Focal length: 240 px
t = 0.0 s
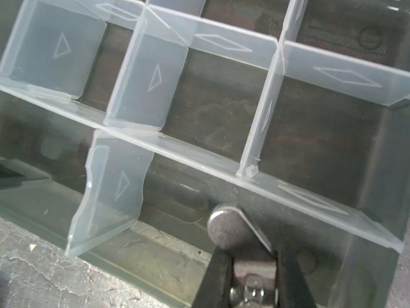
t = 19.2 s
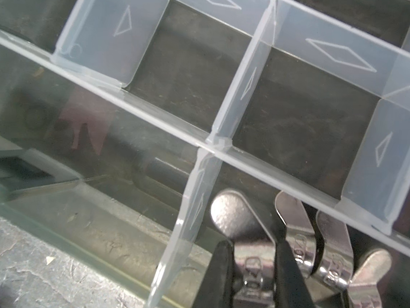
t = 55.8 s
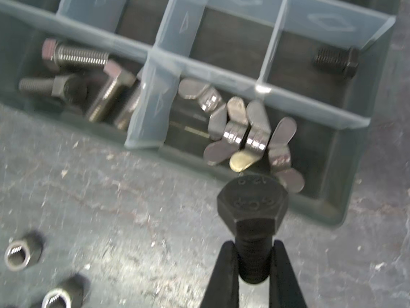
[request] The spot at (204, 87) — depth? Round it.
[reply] around 20 centimetres
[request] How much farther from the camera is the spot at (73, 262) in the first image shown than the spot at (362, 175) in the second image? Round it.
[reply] 10 centimetres
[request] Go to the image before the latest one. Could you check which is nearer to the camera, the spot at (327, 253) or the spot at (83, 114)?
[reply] the spot at (327, 253)
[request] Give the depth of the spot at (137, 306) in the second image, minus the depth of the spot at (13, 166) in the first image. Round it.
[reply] -5 centimetres
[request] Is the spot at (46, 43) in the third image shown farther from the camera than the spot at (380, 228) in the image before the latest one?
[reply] yes
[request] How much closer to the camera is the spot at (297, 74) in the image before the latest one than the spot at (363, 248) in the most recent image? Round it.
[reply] 5 centimetres
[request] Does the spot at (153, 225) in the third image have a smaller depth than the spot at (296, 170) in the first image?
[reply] no
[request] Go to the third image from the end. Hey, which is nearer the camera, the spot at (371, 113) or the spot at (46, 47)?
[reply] the spot at (371, 113)
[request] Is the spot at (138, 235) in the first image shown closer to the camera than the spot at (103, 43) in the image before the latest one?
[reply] no
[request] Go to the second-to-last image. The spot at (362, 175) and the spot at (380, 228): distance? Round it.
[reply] around 4 centimetres
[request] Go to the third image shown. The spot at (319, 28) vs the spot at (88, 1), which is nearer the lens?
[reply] the spot at (319, 28)
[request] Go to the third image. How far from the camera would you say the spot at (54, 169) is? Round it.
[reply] around 25 centimetres
